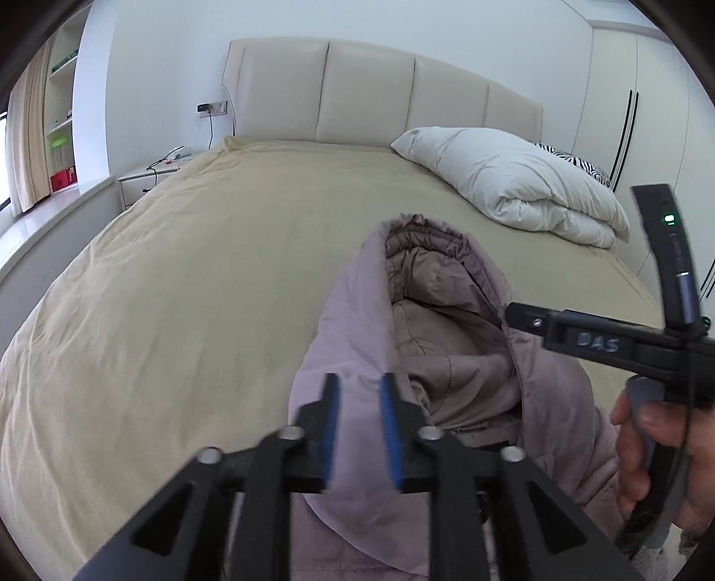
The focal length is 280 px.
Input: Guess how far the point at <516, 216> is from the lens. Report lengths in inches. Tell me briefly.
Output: The z-distance from the camera to the point at <516, 216> is 23 inches.
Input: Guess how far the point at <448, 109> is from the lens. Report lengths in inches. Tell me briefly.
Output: The z-distance from the camera to the point at <448, 109> is 41 inches.
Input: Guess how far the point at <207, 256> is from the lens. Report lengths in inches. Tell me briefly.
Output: The z-distance from the camera to the point at <207, 256> is 13 inches.
